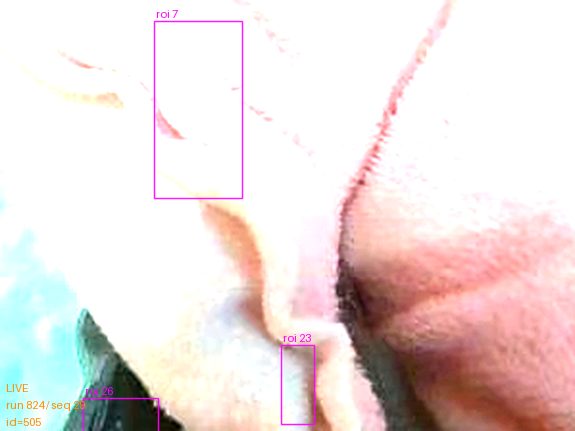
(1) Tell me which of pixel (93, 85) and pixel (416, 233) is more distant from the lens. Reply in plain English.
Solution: Pixel (416, 233) lies farther out.
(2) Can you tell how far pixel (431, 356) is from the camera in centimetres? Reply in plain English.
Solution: Looks like 8.6 cm.
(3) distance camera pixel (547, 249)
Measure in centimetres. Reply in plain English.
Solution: About 8.1 cm.
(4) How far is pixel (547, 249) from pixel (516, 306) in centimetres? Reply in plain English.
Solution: Looks like 0.6 cm.
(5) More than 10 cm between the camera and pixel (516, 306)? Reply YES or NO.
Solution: NO
